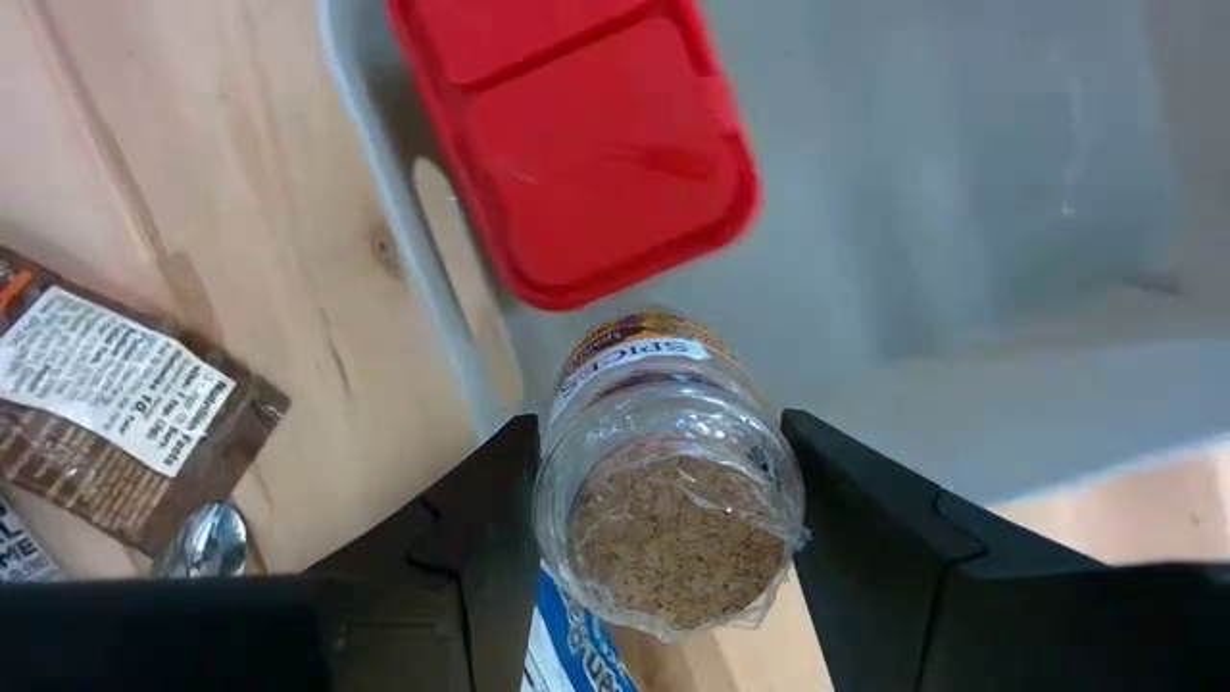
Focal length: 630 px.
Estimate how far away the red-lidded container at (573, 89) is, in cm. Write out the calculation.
Real size ≈ 4.7 cm
Opposite edges: (452, 166), (717, 63)
Apparent size = √((717 - 452)² + (166 - 63)²) = 284 px
Depth = focal length × real size / apparent size = 630 × 4.7 / 284 = 10.4 cm
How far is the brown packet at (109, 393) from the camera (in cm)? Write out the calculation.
Real size ≈ 6.9 cm
Opposite edges: (53, 500), (149, 318)
Apparent size = √((149 - 53)² + (500 - 318)²) = 206 px
Depth = focal length × real size / apparent size = 630 × 6.9 / 206 = 21.1 cm
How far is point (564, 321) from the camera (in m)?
0.195
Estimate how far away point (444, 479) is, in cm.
7.9
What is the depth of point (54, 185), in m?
0.195
